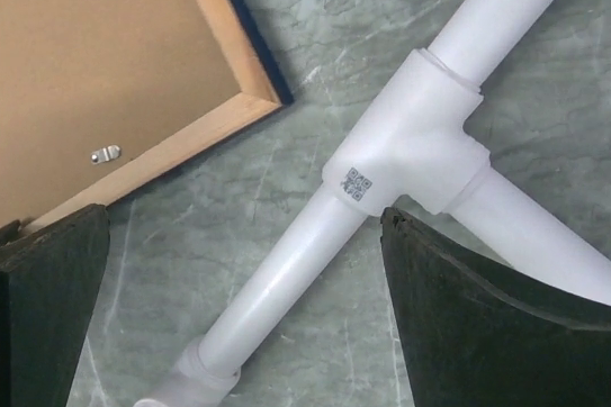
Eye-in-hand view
> Teleop check — nudging the hand 1 inch forward, would it still be short of the small code sticker?
yes
> Test item: indicate whether the small code sticker is located left or right of the gripper.
Confirmed: right.
